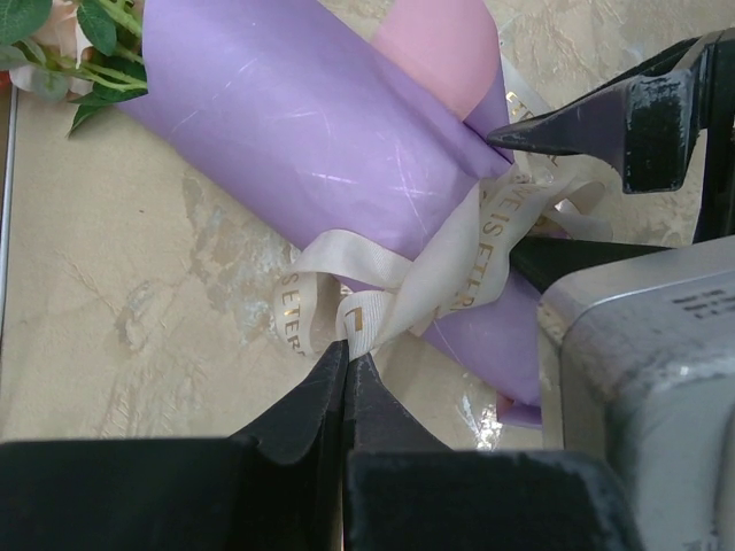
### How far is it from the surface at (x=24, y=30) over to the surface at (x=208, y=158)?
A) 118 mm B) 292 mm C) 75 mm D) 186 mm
A

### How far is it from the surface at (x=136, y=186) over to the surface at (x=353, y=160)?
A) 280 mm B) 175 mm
B

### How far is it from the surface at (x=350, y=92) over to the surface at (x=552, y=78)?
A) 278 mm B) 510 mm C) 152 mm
C

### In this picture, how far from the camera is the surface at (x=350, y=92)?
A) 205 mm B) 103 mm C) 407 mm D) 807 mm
A

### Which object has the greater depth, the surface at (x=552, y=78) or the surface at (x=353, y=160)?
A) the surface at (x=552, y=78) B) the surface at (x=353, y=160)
A

